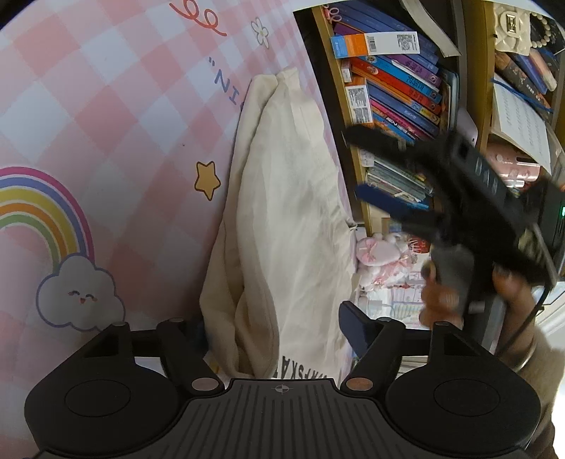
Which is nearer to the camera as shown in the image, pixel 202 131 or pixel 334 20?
pixel 202 131

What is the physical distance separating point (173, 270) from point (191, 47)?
0.463 feet

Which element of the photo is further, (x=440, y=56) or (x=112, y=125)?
(x=440, y=56)

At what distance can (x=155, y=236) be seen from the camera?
0.12m

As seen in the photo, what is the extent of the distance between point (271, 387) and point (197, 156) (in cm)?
13.3

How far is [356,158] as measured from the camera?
1.770ft

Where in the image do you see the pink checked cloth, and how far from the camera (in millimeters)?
[105, 123], 88 millimeters

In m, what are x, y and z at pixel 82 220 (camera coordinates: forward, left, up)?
(0.083, 0.081, 0.009)

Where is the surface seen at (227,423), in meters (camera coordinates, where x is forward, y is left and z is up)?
(0.047, 0.012, -0.039)

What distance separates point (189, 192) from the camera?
0.14 metres

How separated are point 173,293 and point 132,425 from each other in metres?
0.10

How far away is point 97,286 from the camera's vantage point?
9.0cm

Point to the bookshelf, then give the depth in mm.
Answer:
(395,99), 451 mm

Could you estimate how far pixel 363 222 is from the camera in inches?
29.06

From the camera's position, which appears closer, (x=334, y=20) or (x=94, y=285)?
(x=94, y=285)

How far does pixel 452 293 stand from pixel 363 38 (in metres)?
0.39

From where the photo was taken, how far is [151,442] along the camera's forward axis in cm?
3.7

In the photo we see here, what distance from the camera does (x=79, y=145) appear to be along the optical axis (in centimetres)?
7.8

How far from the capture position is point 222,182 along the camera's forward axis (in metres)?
0.17

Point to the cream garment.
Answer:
[282, 219]
